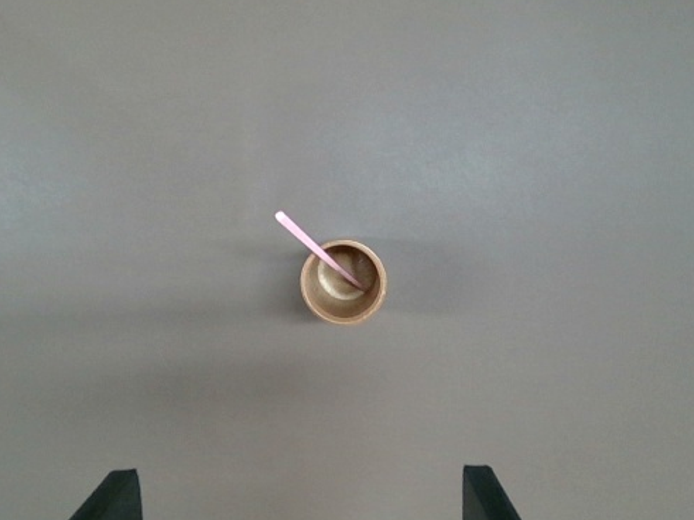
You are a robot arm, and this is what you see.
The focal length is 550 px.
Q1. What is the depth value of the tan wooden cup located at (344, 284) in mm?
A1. 622

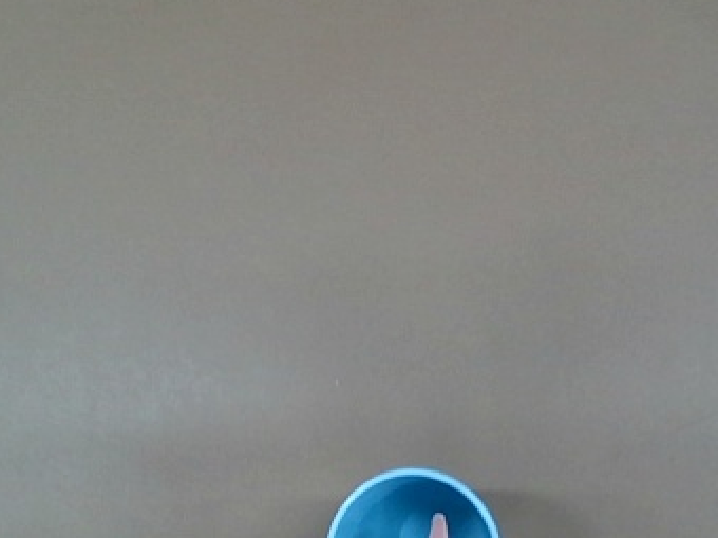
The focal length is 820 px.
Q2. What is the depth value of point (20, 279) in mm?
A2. 538

